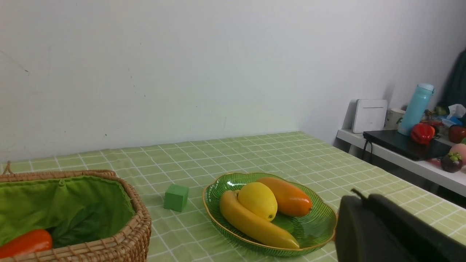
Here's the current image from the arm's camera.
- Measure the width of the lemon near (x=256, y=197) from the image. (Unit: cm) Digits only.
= 7.3
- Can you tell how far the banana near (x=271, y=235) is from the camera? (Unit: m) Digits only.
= 0.518
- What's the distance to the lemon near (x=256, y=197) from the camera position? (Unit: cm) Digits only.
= 57.7
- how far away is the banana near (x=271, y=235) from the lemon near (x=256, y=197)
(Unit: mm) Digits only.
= 78
